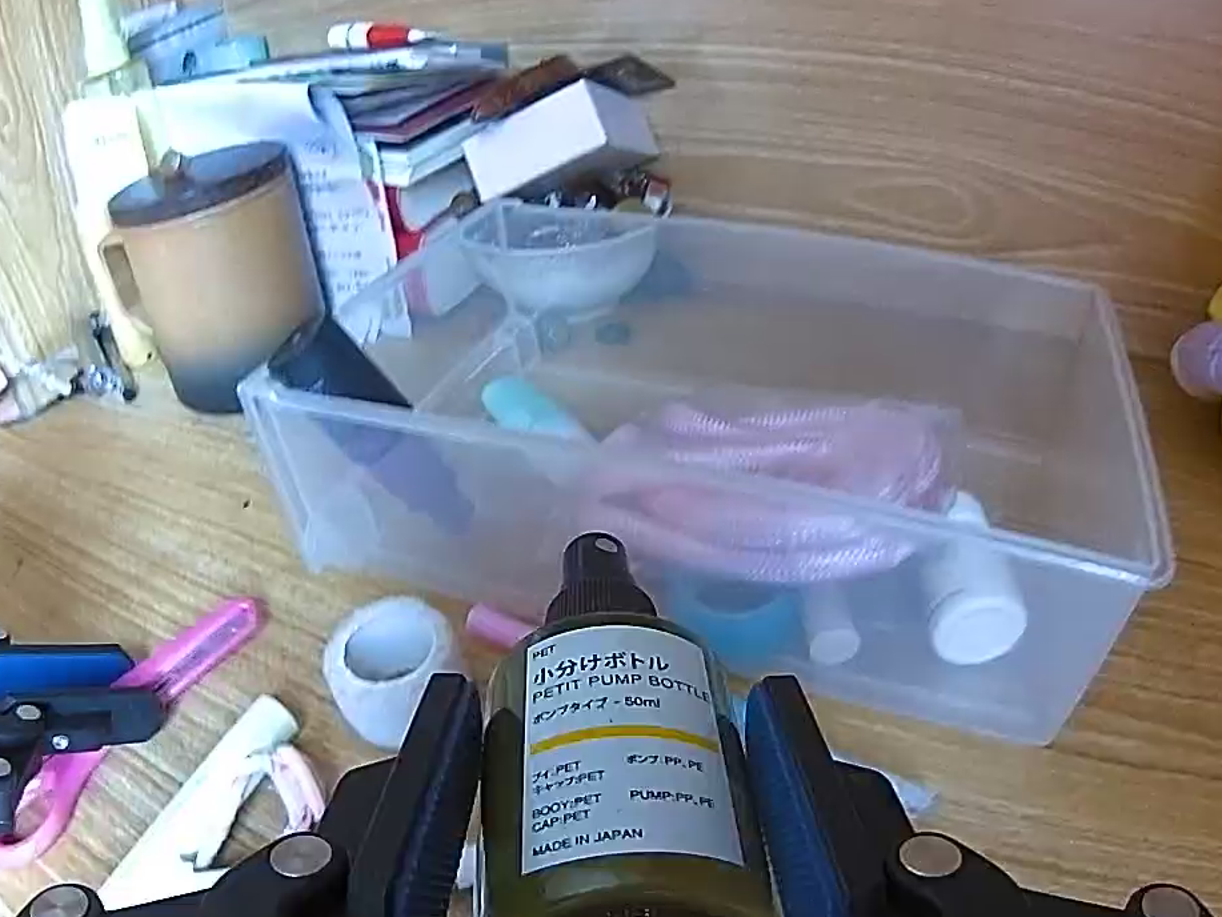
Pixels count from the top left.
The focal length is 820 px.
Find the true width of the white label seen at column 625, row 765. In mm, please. ~25 mm.
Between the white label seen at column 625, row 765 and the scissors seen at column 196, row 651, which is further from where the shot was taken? The scissors.
